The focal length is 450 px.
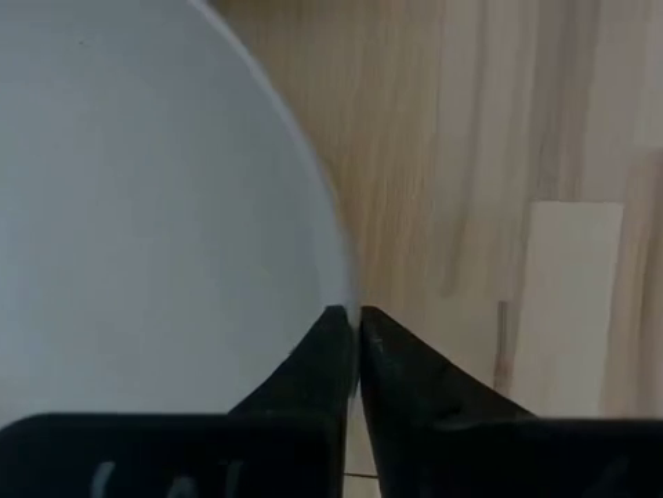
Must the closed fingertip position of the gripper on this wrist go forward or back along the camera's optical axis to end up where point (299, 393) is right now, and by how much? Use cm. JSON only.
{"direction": "back", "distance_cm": 4.6}

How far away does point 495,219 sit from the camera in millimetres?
219

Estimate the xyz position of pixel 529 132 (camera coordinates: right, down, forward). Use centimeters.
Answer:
(9.3, -5.5, 21.2)

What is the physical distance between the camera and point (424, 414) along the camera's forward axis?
0.062 metres

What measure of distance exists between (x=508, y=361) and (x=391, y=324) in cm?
16.1

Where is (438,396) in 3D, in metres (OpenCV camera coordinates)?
(0.015, 0.021, 0.064)

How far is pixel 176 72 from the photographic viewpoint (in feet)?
0.477

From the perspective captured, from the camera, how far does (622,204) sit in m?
0.212

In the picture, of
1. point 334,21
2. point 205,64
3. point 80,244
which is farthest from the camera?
point 334,21

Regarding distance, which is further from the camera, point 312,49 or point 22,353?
point 312,49

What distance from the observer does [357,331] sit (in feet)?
0.314

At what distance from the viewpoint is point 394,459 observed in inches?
3.02

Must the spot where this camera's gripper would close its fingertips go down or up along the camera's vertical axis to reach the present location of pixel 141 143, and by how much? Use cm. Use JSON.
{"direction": "up", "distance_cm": 5.7}

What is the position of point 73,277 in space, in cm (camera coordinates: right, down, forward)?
(-9.9, 1.1, 16.8)

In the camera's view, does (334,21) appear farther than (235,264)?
Yes

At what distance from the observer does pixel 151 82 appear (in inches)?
5.83

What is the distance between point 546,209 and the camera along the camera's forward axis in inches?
8.50

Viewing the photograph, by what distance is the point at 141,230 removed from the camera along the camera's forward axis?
162 millimetres

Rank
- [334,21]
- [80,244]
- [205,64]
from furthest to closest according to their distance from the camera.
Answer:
[334,21] → [80,244] → [205,64]

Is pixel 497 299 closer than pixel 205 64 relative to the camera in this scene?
No

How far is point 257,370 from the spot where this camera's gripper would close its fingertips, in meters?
0.061

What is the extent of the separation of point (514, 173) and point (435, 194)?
0.124 ft

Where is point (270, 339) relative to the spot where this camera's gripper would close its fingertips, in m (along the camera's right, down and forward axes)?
(-0.028, 0.011, 0.044)

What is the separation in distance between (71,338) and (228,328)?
6.7 centimetres

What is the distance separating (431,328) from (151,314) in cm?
13.6

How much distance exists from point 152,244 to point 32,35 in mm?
81
